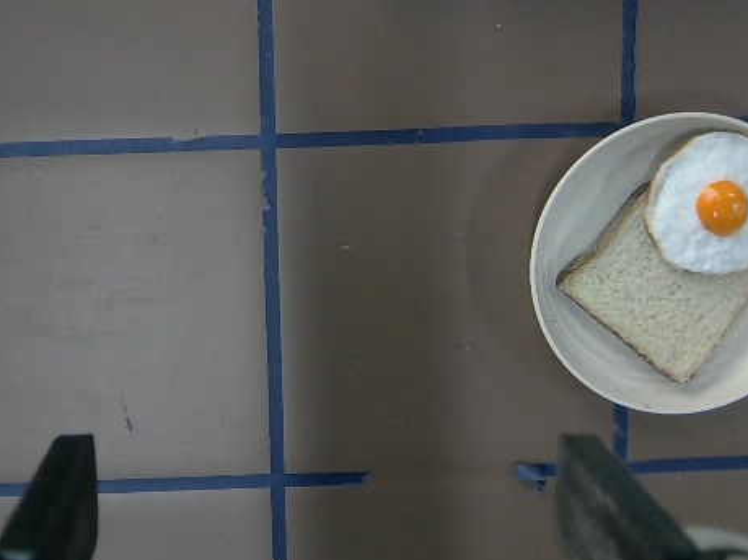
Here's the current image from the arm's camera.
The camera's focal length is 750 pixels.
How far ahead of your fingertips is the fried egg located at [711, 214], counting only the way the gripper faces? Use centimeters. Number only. 31.9
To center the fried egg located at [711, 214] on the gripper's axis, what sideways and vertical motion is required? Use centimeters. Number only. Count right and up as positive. +27.3, +0.4
